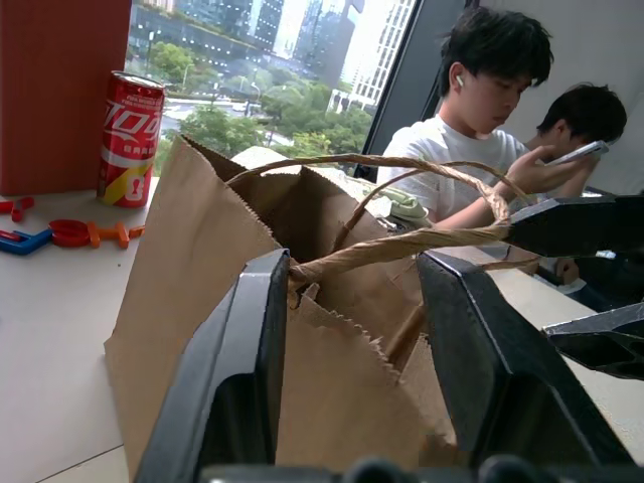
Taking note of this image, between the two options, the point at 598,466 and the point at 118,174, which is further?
the point at 118,174

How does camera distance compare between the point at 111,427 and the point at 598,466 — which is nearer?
the point at 598,466

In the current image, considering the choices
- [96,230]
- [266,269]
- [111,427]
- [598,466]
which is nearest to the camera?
[598,466]

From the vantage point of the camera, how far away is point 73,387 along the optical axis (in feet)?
0.790

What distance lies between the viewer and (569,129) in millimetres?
1024

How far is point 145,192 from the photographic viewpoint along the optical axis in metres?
0.481

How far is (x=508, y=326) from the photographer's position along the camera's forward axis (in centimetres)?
6.8

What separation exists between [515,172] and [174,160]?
792 millimetres

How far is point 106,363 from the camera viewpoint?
0.264 metres

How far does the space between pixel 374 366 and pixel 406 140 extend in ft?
2.872

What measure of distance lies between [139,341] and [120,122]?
29.5 cm

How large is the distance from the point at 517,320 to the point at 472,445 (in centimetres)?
2.4

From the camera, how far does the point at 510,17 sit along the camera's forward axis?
80.6 centimetres

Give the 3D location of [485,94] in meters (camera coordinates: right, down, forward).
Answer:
(0.349, -0.322, 0.847)

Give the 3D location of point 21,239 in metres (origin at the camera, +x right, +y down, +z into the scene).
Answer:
(-0.270, -0.004, 0.354)

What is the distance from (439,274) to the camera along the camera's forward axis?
0.090 meters

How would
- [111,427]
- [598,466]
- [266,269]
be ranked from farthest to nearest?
[111,427], [266,269], [598,466]

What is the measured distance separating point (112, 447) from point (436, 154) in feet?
2.741

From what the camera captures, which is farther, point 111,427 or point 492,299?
point 111,427

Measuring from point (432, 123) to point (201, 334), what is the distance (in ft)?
3.096

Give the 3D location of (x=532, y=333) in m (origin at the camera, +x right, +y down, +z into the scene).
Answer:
(0.036, 0.015, 0.068)

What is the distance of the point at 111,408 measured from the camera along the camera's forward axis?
23.8 cm

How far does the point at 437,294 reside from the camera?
0.089 metres
